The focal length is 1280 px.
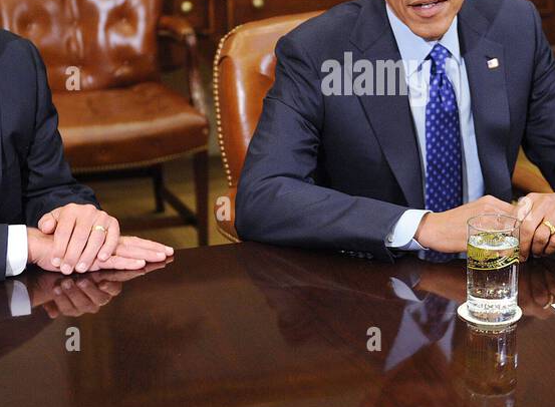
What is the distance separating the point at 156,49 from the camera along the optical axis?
4.53m

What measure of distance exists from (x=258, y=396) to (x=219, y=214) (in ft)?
4.20

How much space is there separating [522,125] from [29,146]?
970 millimetres

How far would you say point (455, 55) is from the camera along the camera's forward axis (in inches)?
98.8

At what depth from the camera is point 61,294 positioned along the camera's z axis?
191 centimetres

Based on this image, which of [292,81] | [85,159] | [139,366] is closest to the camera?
[139,366]

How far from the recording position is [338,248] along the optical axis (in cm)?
206

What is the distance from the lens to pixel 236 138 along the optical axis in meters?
2.66

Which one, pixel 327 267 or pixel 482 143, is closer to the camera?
pixel 327 267

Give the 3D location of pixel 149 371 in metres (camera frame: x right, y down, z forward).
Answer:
(-0.16, 0.21, 1.64)

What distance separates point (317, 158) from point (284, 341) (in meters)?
0.83

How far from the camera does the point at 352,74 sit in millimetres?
2451

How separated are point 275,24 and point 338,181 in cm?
44

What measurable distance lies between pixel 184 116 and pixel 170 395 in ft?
8.78

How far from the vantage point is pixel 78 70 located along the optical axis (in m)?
4.46

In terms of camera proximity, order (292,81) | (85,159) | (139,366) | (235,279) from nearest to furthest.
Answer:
(139,366) → (235,279) → (292,81) → (85,159)

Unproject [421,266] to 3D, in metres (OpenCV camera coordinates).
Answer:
(0.22, 0.10, 1.98)

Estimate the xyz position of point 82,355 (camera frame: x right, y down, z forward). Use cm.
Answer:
(-25, 19, 168)

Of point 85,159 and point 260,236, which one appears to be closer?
point 260,236

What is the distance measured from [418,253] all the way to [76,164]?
84.2 inches

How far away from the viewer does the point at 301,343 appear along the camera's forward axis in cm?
171

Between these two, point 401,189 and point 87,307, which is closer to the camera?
point 87,307

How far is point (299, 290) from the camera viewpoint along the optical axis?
1901mm
